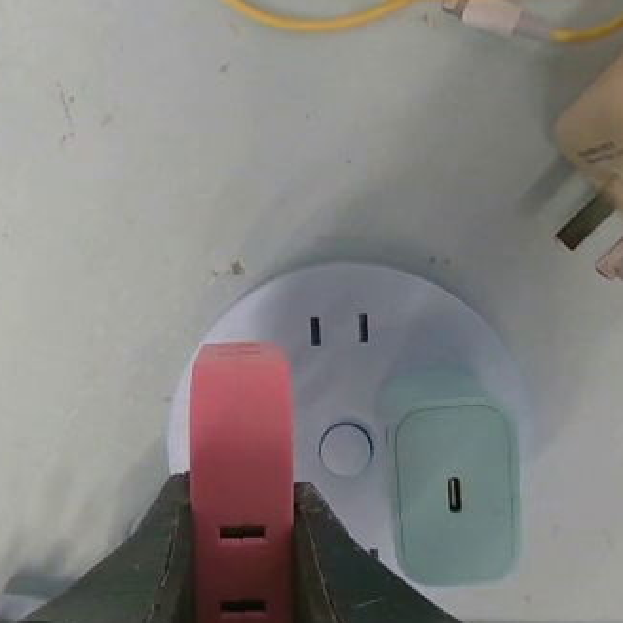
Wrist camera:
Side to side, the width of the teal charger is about 2.7 centimetres.
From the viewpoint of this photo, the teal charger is 15.9 centimetres away.
